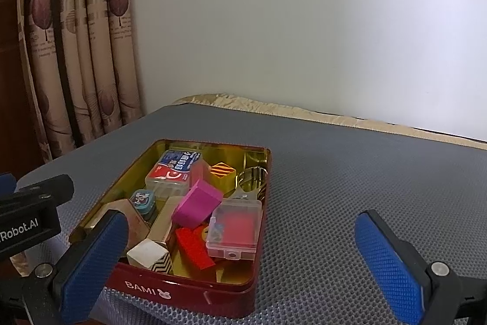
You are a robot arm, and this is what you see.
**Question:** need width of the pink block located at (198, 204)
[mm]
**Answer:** 35 millimetres

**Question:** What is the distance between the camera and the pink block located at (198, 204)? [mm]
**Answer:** 278 millimetres

